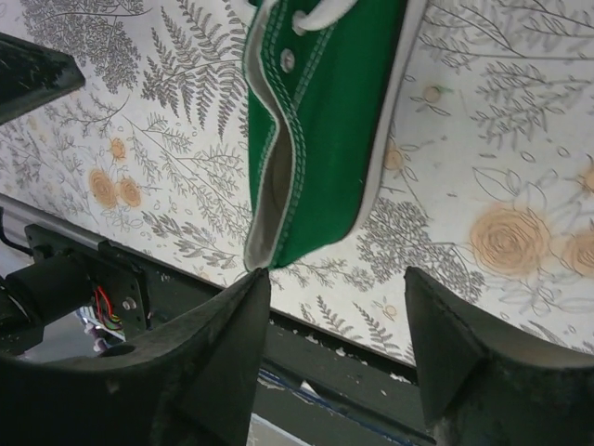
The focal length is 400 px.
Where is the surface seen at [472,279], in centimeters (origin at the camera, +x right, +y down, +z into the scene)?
(10.3, 3.3, 22.4)

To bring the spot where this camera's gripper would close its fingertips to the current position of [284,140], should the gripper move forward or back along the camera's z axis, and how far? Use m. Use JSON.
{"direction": "forward", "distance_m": 0.044}

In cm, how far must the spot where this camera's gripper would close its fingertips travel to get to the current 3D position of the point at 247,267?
6.9

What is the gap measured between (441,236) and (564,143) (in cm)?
7.9

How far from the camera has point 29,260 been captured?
54.1 cm

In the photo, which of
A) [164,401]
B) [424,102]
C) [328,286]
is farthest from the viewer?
[328,286]

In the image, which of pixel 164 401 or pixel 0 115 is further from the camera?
pixel 0 115

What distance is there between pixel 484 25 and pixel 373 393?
25.4cm

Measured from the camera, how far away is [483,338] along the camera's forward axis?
78 mm

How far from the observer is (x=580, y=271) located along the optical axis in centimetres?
19.0

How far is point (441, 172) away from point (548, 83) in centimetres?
6.5

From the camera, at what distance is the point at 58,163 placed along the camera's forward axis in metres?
0.43

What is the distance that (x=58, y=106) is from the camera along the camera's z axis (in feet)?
1.28

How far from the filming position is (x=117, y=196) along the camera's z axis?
0.39 m

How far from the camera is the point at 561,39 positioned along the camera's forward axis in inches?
6.42

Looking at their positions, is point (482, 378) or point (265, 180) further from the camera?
point (265, 180)

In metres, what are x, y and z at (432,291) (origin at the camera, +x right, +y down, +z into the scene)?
(0.039, 0.020, 0.111)

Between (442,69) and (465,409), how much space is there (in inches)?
6.65

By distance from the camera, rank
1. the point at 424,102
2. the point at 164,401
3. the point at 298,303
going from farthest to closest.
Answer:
the point at 298,303, the point at 424,102, the point at 164,401

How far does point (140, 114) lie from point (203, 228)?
0.334ft

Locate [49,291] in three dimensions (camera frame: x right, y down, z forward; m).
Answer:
(-0.242, 0.067, 0.419)

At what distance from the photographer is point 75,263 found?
1.469 ft

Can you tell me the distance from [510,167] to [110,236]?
37.6cm

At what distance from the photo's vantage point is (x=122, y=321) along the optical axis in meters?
0.46

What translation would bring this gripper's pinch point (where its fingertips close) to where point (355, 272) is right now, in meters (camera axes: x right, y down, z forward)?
(0.025, 0.014, 0.121)

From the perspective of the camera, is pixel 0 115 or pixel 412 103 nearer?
pixel 0 115

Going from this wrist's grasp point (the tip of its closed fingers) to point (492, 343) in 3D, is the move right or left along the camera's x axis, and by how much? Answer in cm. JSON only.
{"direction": "right", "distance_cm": 2.3}
